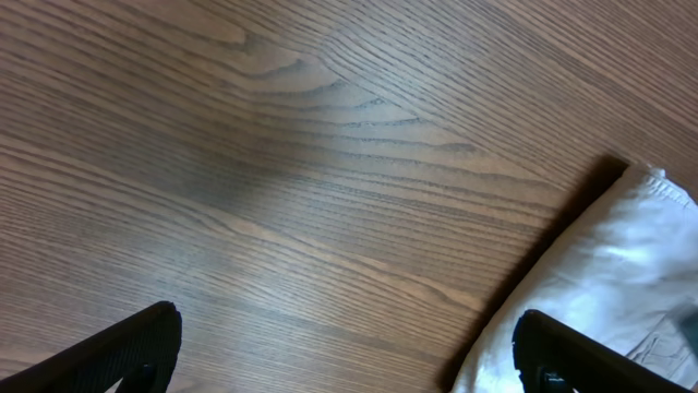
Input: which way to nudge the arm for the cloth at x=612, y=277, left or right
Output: Going by the photo, right.
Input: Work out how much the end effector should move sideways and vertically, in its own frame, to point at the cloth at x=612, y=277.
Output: Go 22.7cm right and 12.3cm down.
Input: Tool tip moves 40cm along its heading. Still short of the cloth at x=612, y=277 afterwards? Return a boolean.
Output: false
